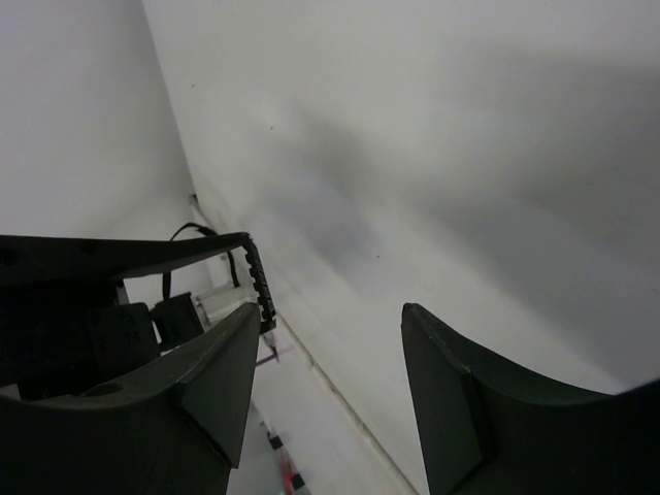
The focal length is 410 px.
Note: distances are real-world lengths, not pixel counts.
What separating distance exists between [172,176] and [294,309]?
0.527m

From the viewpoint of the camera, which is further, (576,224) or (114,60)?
(114,60)

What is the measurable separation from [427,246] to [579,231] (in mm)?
90

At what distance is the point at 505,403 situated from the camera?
62 mm

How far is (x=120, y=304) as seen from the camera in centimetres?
23.3

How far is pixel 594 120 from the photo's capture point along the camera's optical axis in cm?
13.0

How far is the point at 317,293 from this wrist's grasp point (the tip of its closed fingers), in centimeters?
26.1

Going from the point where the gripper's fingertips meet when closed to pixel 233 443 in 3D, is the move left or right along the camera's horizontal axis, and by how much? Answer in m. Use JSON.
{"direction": "left", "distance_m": 0.025}

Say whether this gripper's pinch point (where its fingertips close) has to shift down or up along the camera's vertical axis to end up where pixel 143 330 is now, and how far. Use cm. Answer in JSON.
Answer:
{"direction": "down", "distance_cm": 2.5}

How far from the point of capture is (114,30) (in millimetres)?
689

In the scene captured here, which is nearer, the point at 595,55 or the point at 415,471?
the point at 595,55

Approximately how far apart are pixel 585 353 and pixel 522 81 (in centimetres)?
10.9

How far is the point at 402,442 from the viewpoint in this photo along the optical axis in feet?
1.167

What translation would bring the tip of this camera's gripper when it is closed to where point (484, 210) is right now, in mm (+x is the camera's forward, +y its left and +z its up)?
(34, -69, 40)

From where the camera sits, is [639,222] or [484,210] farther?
[484,210]

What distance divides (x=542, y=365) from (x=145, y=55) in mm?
813

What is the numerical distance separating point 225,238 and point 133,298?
0.824 meters

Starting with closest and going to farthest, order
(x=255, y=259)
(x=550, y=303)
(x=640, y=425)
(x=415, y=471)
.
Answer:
(x=640, y=425) < (x=550, y=303) < (x=255, y=259) < (x=415, y=471)

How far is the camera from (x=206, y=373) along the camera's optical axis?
87 mm

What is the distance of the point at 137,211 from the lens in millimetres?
864

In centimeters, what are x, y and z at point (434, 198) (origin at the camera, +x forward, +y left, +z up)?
(20.9, -5.0, 2.8)

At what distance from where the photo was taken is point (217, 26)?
1.275ft

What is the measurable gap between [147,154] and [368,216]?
70.2cm

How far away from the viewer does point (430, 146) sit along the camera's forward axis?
198mm

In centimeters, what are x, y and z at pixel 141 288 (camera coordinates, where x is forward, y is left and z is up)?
(92.7, 45.0, -8.2)

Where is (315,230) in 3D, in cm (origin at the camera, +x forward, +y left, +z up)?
(35.7, 2.0, 1.9)

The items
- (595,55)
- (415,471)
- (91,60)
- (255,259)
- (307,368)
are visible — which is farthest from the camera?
(91,60)
